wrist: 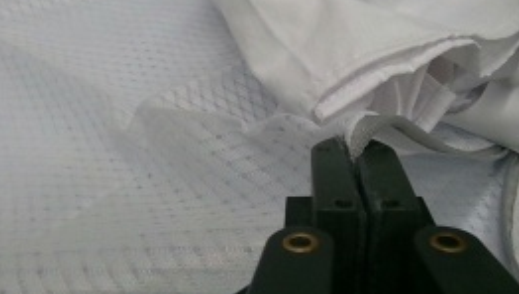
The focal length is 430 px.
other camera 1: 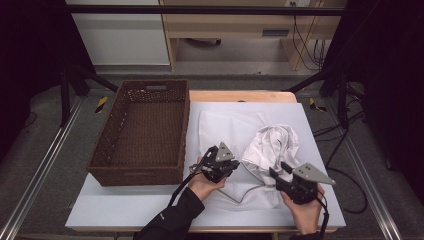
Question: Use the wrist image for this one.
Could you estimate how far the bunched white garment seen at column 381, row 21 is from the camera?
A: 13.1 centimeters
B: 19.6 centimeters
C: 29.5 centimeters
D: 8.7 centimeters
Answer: A

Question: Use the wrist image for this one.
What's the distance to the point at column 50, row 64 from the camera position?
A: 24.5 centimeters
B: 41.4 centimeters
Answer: A

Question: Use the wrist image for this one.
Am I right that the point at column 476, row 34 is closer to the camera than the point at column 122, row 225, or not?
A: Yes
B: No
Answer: A

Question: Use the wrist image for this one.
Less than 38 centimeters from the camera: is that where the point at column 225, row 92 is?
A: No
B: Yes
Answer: B

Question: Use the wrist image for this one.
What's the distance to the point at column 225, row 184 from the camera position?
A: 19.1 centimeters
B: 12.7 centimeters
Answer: A

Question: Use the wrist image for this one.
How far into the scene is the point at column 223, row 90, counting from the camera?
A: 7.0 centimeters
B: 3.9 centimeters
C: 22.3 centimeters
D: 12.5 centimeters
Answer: C

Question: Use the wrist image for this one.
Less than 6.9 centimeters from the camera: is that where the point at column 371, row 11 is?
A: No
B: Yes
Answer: A

